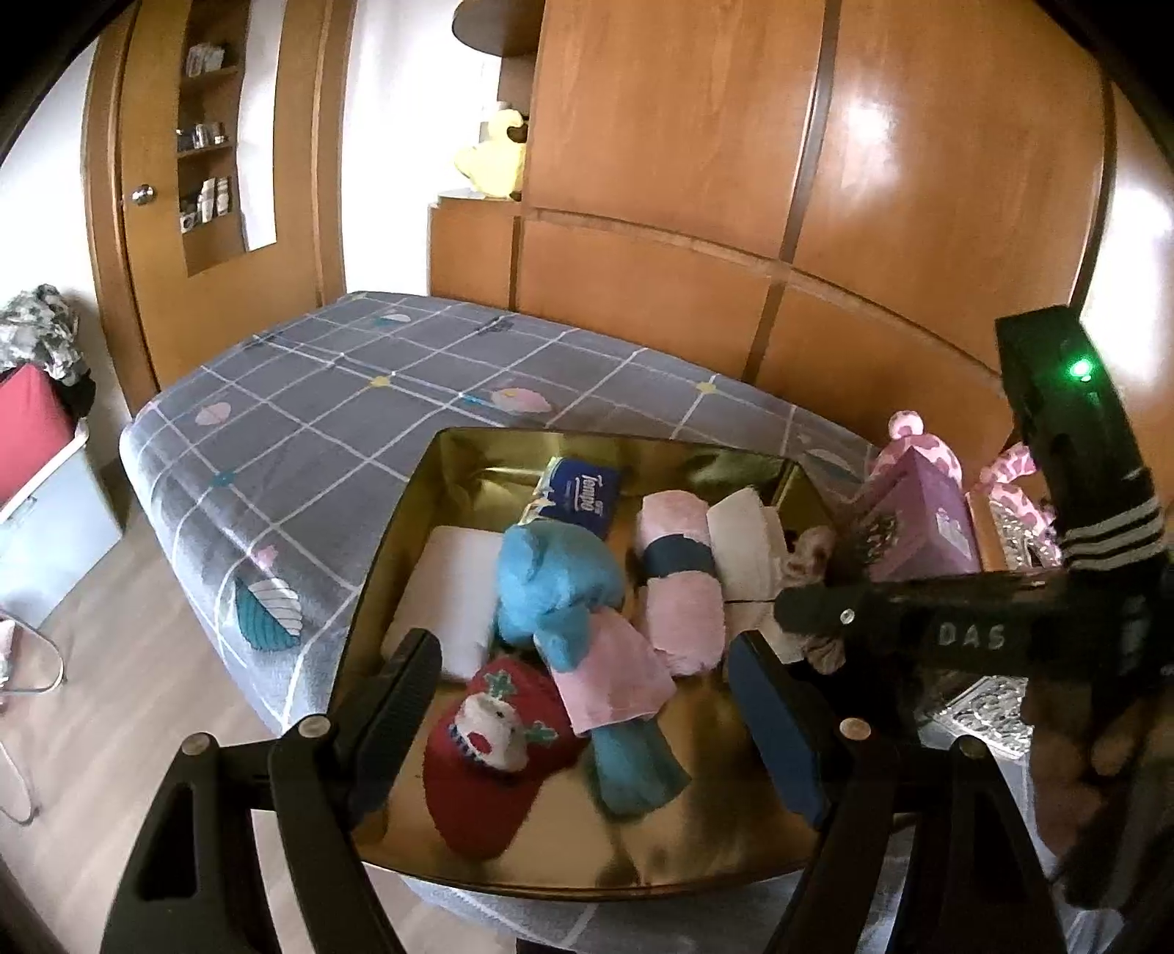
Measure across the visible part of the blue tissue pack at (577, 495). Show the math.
Physical size ~ 5.4 cm
Endpoints: (535, 488), (616, 503)
Apparent size = sqrt((616 - 535)**2 + (503 - 488)**2) = 82 px
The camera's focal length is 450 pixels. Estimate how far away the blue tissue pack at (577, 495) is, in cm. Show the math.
Depth = focal length * physical size / apparent size = 450 * 5.4 / 82 = 29.6 cm
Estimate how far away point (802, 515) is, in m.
0.315
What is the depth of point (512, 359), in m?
0.523
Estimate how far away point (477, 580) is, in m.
0.254
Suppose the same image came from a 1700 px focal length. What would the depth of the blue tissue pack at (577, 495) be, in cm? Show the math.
Depth = focal length * physical size / apparent size = 1700 * 5.4 / 82 = 112.0 cm
